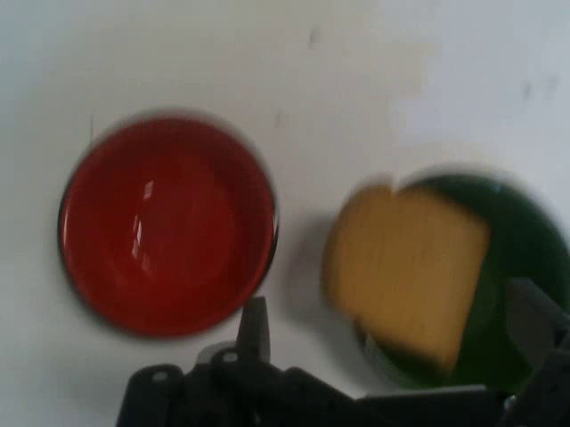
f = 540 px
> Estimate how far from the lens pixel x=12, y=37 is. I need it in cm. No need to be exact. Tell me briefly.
45 centimeters.
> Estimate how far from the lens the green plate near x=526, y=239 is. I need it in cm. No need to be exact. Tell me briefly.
43 centimeters.
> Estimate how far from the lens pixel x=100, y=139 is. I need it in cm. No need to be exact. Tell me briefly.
44 centimeters.
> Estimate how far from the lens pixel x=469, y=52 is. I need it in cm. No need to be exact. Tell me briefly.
46 centimeters.
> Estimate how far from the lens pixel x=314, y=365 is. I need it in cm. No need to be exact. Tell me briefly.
43 centimeters.
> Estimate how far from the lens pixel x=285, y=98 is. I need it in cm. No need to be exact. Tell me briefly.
45 centimeters.
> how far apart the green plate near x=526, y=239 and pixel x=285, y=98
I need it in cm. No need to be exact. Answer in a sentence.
That's roughly 22 centimeters.
